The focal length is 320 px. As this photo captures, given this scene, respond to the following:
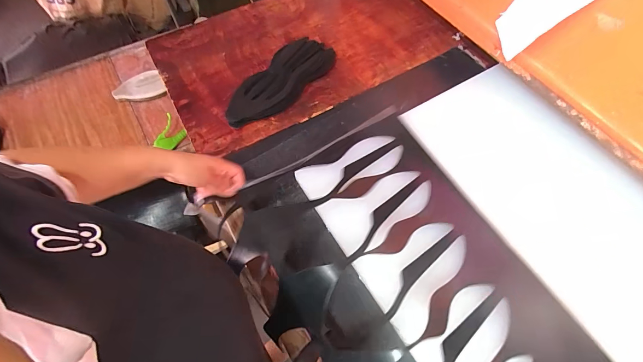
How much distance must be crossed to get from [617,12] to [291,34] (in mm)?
599

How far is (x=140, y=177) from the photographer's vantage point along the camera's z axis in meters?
0.45

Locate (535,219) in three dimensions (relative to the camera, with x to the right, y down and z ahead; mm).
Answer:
(383, 68, 566)

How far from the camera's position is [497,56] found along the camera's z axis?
23.41 inches

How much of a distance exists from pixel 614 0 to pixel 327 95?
460 mm

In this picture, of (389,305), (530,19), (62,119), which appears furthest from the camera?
(62,119)

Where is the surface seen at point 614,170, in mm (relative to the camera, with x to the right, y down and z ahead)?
(467, -17, 502)

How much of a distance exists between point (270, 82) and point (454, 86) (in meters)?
0.38

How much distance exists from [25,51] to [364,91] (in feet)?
7.05

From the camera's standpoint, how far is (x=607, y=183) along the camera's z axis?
0.51 meters

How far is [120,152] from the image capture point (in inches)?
16.61

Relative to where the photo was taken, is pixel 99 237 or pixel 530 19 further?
pixel 530 19

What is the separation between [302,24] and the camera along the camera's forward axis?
796 millimetres

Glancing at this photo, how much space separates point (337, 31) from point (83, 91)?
804 mm

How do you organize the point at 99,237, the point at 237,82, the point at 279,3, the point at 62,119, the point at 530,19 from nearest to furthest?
1. the point at 99,237
2. the point at 530,19
3. the point at 237,82
4. the point at 279,3
5. the point at 62,119

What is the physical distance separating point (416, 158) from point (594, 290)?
1.123 feet

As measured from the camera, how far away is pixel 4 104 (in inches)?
37.29

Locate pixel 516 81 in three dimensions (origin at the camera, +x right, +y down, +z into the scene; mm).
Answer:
(365, -187, 590)

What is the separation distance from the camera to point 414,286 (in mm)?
453

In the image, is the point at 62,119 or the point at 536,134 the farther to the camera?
the point at 62,119

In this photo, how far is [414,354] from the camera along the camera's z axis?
0.41 m

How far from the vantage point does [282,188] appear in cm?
56.1

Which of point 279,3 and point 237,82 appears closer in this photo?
point 237,82
